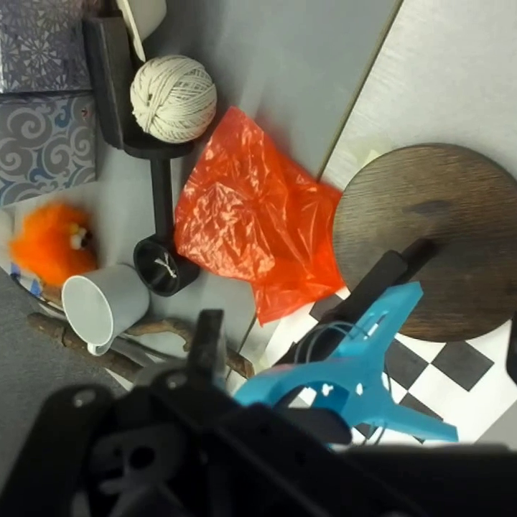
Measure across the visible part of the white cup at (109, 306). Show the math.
True span: about 8.2 cm
Edges: (86, 275), (126, 329)
Apparent span = sqrt((126 - 86)^2 + (329 - 275)^2) = 67 px
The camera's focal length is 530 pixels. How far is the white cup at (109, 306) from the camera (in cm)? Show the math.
Distance = focal length * true span / apparent span = 530 * 8.2 / 67 = 64.9 cm
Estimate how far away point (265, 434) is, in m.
0.090
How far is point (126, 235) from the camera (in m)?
0.668
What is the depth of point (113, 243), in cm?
68.8
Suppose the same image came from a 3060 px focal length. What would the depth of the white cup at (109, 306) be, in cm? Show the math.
Distance = focal length * true span / apparent span = 3060 * 8.2 / 67 = 374.5 cm
